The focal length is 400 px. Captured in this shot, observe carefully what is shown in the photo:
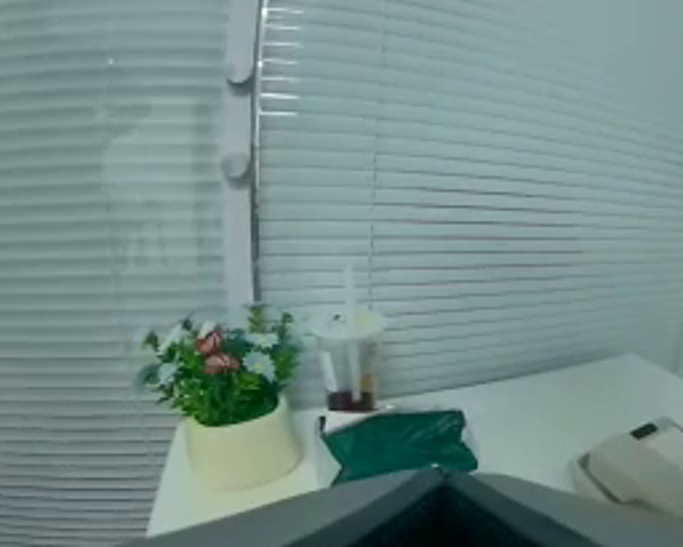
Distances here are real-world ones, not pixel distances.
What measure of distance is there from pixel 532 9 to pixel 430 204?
0.34m

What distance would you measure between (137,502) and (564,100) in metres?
0.92

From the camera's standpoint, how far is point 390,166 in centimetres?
52.3

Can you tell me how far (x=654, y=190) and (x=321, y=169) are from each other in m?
0.61

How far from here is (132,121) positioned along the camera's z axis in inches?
18.08

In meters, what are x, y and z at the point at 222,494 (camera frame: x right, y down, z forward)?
(-0.132, 0.228, 0.401)

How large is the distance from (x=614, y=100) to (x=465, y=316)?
45.1 cm

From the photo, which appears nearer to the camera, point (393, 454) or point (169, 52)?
point (393, 454)

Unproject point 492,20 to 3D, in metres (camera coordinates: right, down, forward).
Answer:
(0.196, -0.364, 0.482)

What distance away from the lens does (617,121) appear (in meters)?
0.55

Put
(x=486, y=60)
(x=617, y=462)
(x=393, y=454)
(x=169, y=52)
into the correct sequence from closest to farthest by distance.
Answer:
(x=617, y=462) → (x=393, y=454) → (x=169, y=52) → (x=486, y=60)

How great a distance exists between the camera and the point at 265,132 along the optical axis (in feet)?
1.61

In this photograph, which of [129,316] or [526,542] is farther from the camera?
[129,316]

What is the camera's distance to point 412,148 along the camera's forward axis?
0.52 meters

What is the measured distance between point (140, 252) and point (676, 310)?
0.99 metres

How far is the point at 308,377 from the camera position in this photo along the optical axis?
1.758ft

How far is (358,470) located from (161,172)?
15.71 inches

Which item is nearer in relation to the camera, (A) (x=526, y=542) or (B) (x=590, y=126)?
(A) (x=526, y=542)

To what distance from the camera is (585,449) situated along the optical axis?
41.3 cm

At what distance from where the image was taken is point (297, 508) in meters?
0.09

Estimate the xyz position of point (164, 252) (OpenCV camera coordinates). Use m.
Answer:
(-0.221, -0.026, 0.504)

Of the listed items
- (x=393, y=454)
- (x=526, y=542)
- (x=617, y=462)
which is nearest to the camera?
(x=526, y=542)

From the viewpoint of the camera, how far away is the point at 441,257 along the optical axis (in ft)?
1.85
